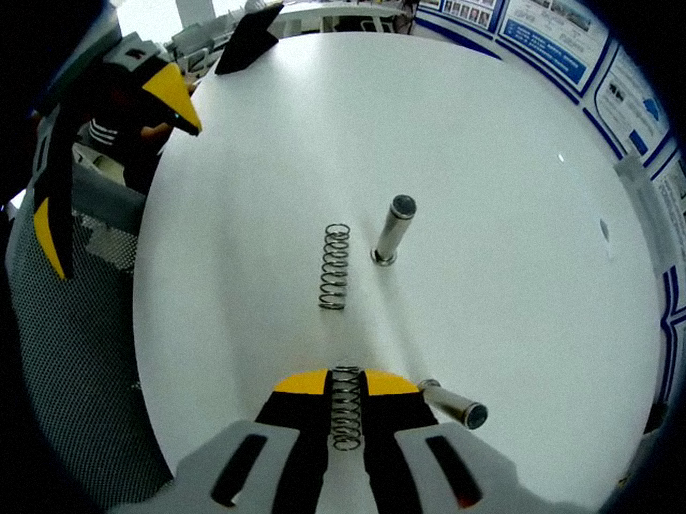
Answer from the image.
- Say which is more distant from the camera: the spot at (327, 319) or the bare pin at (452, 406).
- the spot at (327, 319)
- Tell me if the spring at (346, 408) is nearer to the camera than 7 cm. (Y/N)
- N
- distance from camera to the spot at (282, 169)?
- ~16.7 cm
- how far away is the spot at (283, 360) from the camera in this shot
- ~12.1 cm
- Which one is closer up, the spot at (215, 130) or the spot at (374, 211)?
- the spot at (374, 211)
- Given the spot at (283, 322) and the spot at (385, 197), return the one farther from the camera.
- the spot at (385, 197)
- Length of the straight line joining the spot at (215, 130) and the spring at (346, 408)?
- ~28.8 cm
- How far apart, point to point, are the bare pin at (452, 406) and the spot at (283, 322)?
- ~10.2 cm
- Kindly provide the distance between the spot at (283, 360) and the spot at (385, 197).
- ~12.9 cm
